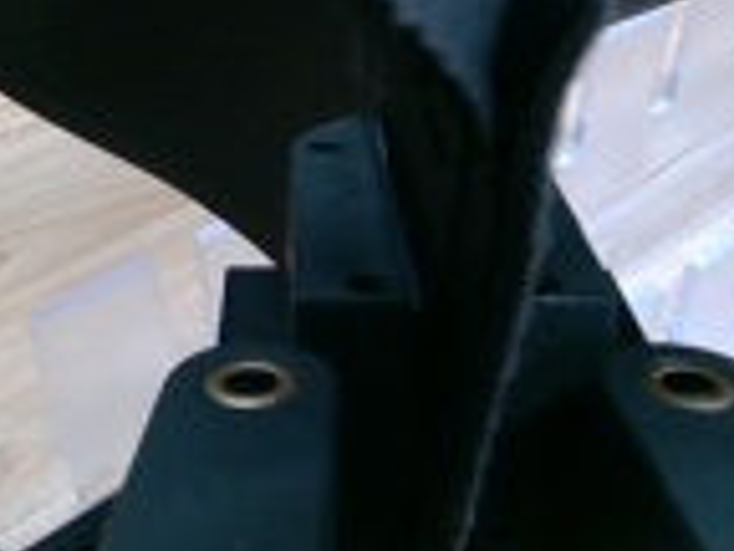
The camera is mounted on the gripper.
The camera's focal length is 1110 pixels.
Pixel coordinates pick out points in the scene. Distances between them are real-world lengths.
The spot at pixel (293,405) is how far from the spot at pixel (731,477)? Reply in plain English.
From the spot at pixel (731,477) to the spot at pixel (293,405) it is 2.7 cm.
Measure how far the spot at pixel (150,543) and the spot at pixel (318,298) are from each other. Reply in plain English.
distance from the spot at pixel (150,543) to the spot at pixel (318,298) is roughly 2.5 cm
If you measured straight from the spot at pixel (211,446) to the spot at pixel (242,446) with a ruler, what would you get? Reply in plain English.
The real-world distance between the spot at pixel (211,446) and the spot at pixel (242,446) is approximately 0.2 cm.
Could you estimate how far the spot at pixel (180,543) is from the camera? Reply in plain English.
Measured from the camera, the spot at pixel (180,543) is 6.2 cm away.
Estimate the camera's range to the spot at pixel (242,446). Reply in plain English.
The camera is separated from the spot at pixel (242,446) by 7.0 cm.
